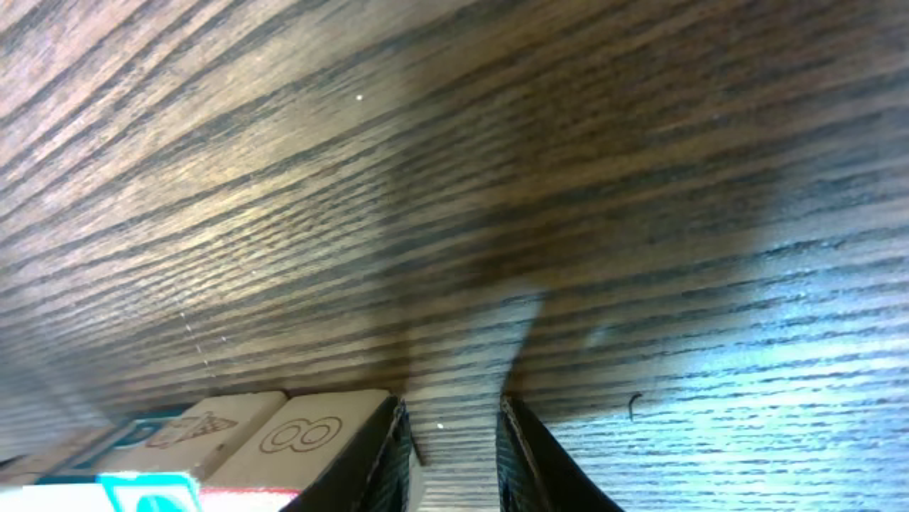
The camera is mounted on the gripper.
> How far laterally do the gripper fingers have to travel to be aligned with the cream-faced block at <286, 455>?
32 mm left
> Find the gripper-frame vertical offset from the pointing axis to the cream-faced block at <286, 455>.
2 mm down
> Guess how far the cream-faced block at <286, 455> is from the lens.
90 mm
